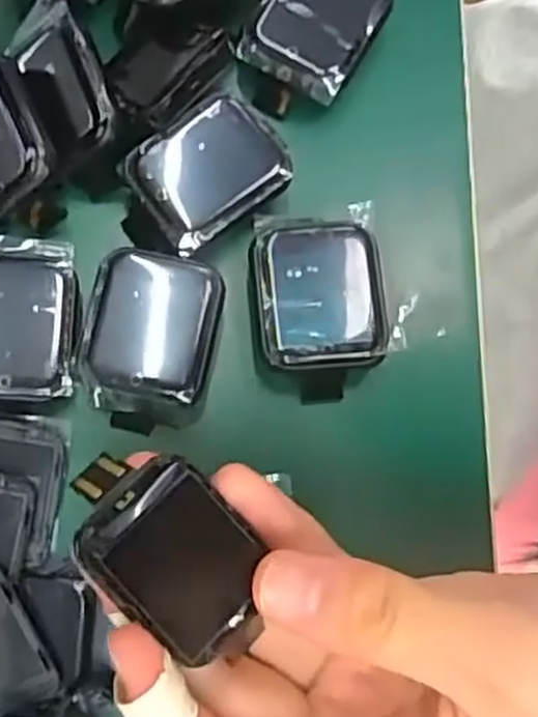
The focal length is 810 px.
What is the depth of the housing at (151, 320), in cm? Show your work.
Opposite edges: (165, 254), (133, 412)
True span ≈ 4.5 cm
Span in the image = √((165 - 133)² + (412 - 254)²) = 161 px
Distance = focal length · true span / span in the image = 810 · 4.5 / 161 = 22.6 cm
